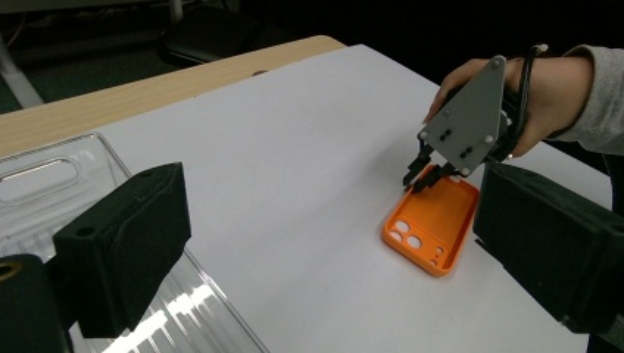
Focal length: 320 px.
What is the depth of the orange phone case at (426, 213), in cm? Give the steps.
True size ~ 7.5 cm
Edges: (403, 198), (463, 237)
Size in the image = sqrt((463 - 403)**2 + (237 - 198)**2) = 72 px
Distance from the camera = focal length * true size / size in the image = 320 * 7.5 / 72 = 33.3 cm
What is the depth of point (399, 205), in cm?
34.6
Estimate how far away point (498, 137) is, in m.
0.26
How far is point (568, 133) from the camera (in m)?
0.29
